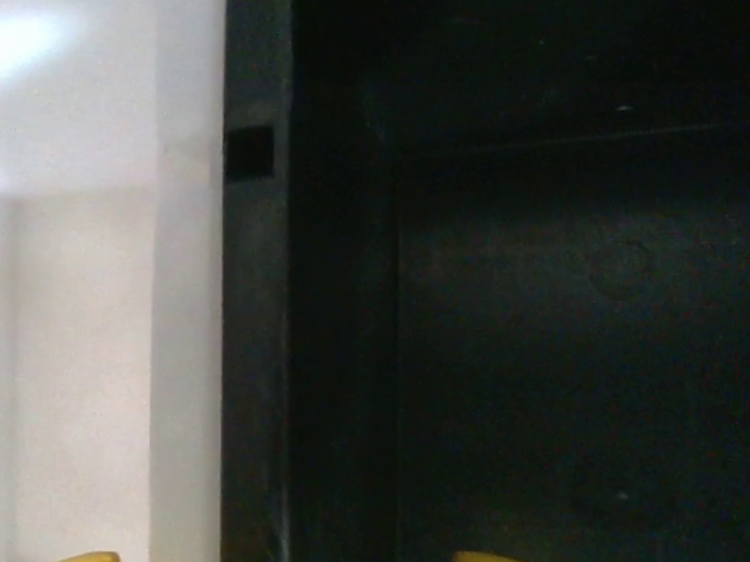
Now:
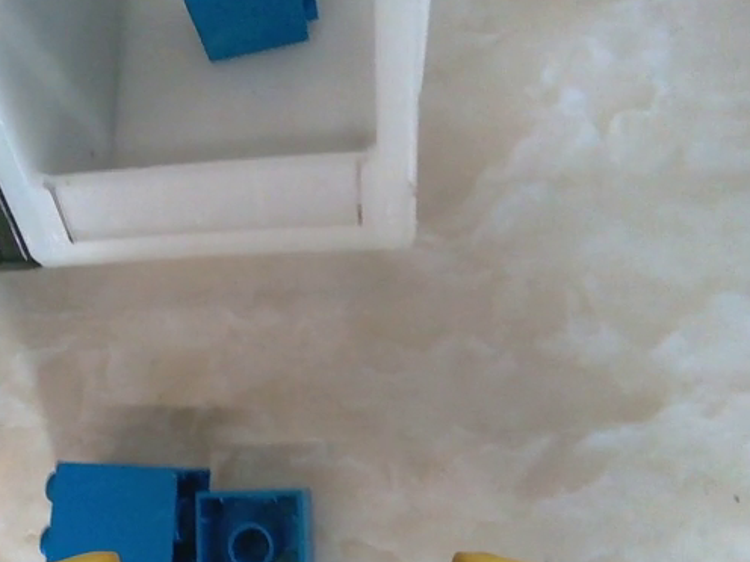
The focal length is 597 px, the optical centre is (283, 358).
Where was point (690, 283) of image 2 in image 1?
out of view
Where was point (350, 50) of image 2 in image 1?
out of view
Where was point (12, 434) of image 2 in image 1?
out of view
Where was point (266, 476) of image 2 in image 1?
out of view
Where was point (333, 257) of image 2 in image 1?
out of view
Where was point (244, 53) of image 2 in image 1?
out of view
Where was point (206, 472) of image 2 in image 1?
out of view
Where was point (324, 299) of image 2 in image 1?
out of view
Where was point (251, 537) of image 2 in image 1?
out of view
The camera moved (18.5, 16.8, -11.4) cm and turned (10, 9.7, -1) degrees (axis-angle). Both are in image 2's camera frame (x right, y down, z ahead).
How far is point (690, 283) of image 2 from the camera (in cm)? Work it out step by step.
Match in image 1: out of view, so can't triangulate
Estimated depth: about 18.3 cm
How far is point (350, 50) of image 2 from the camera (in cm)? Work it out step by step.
Match in image 1: out of view, so can't triangulate
Estimated depth: about 21.6 cm
